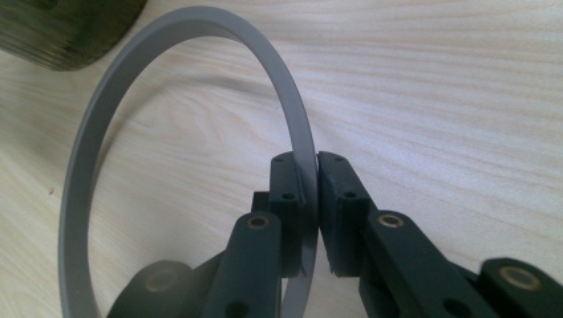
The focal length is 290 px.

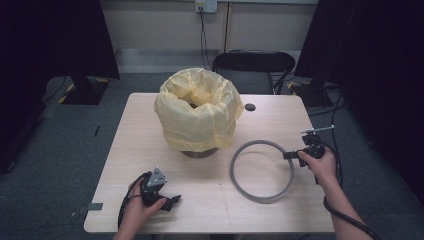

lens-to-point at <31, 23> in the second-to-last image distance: 21.8 cm.
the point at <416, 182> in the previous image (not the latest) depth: 13.7 cm.
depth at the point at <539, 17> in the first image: 13.4 cm.
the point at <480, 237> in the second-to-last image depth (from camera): 12.2 cm.
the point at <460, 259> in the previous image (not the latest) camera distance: 12.3 cm.
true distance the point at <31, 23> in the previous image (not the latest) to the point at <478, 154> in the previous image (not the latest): 31.0 cm.
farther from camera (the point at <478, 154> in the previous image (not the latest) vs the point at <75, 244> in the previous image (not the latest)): The point at <75, 244> in the previous image (not the latest).
